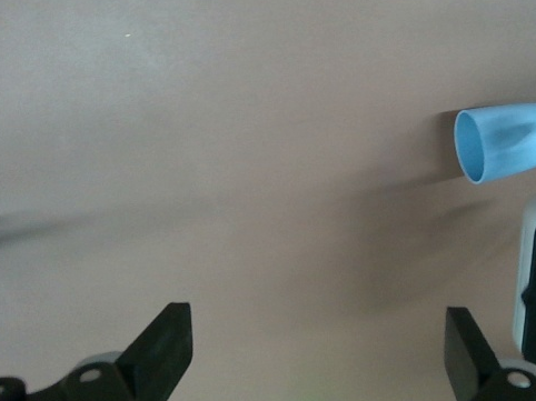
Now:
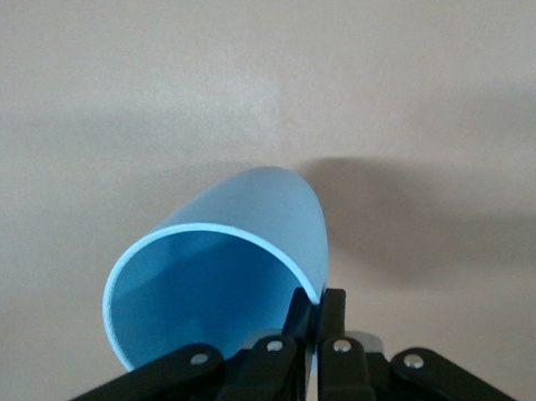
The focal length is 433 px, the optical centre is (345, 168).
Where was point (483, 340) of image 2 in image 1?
[297, 67]
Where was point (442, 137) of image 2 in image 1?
out of view
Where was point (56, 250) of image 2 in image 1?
out of view
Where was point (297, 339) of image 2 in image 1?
on the gripper
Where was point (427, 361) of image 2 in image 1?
on the gripper
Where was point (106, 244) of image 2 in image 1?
[30, 70]
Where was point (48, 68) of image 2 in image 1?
out of view
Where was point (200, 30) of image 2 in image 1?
out of view
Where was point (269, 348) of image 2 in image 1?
on the gripper
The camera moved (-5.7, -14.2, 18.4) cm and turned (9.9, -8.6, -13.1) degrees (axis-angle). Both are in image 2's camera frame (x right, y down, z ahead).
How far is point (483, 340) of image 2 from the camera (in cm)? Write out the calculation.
Match in image 1: (297, 67)
Lens distortion: small
Corrected for the turn = (297, 67) rotated by (-9.9, 8.6, 13.1) degrees = (377, 143)
Parallax in y = 143 - 340 = -197 px
Pixels from centre = 143 - 168 = -25 px
Depth = (focal length · move down - pixels from centre · move ahead) / parallax = (433 · (-14.2) - (-25) · 18.4) / (-197) = (-6148.6 - (-460)) / (-197) = -5688.6 / (-197) = 28.9 cm
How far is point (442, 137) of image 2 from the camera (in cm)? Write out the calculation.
Match in image 1: out of view, so can't triangulate
Depth by eye ≈ 26.8 cm
